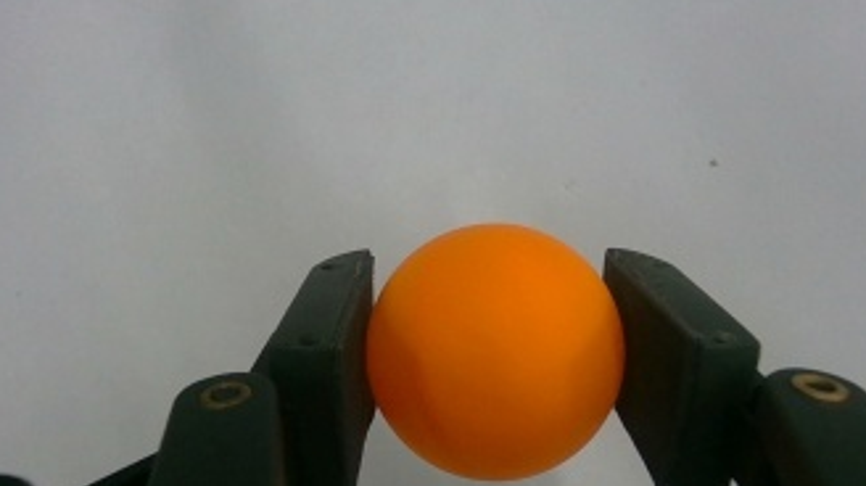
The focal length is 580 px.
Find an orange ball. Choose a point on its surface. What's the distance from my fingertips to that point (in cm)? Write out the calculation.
Where the fingertips would meet: pixel (493, 342), depth ≈ 11.2 cm
Orange ball: pixel (492, 328), depth ≈ 8.5 cm
Forward = object depth - fingertip depth = 8.5 - 11.2 = -2.7 cm
Right of the fingertips ≈ -0.2 cm
Down from the fingertips ≈ -0.4 cm
Straight-line distance = sqrt(forward^2 + right^2 + down^2) = sqrt((-2.7)^2 + (-0.2)^2 + (-0.4)^2) = 2.7 cm
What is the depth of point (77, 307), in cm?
18.5
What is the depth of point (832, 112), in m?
0.18
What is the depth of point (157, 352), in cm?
18.2
